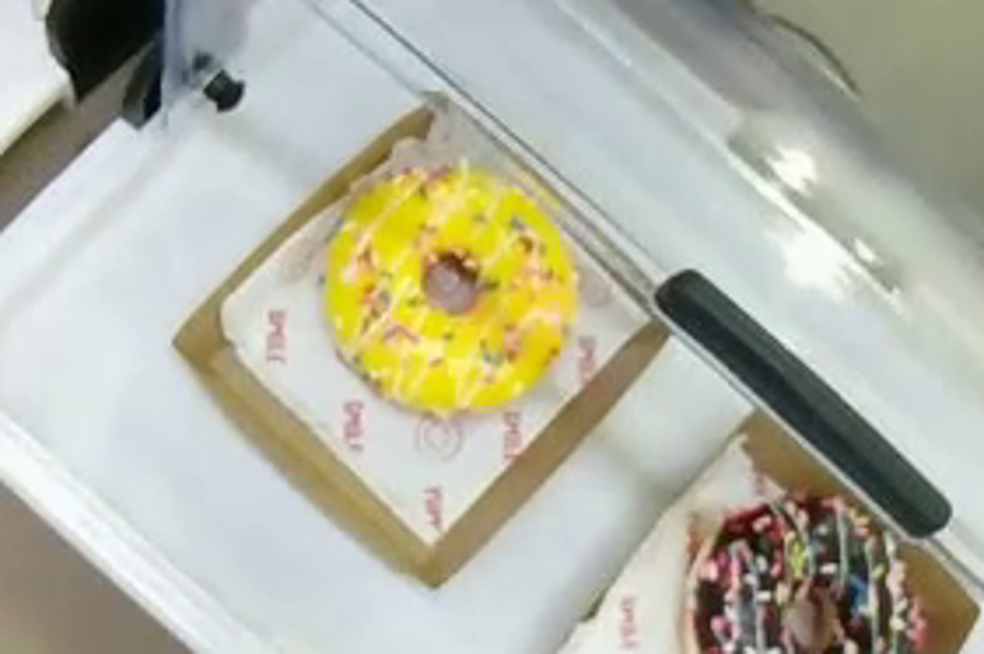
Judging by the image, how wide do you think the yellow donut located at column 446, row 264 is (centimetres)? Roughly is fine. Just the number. 9
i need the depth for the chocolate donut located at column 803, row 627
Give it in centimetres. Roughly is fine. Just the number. 46
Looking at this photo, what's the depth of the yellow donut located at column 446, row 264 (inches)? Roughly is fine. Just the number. 19
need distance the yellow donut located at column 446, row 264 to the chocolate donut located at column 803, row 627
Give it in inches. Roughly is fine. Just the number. 8
